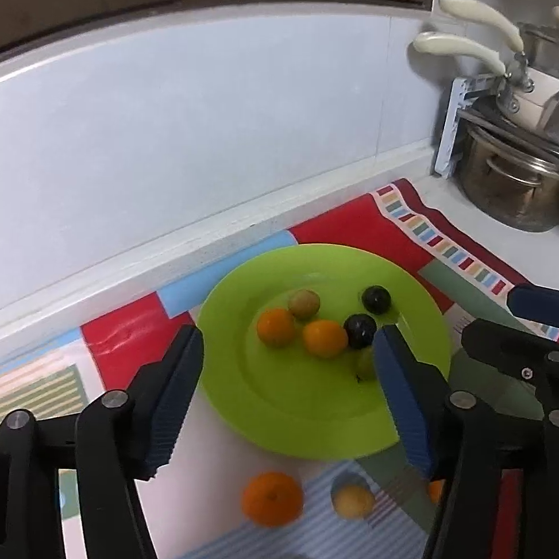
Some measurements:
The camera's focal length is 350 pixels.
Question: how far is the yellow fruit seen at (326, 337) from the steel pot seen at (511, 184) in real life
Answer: 326mm.

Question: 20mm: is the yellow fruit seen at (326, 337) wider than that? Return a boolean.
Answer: True

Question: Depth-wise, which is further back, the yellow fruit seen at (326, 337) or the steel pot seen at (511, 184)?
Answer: The steel pot.

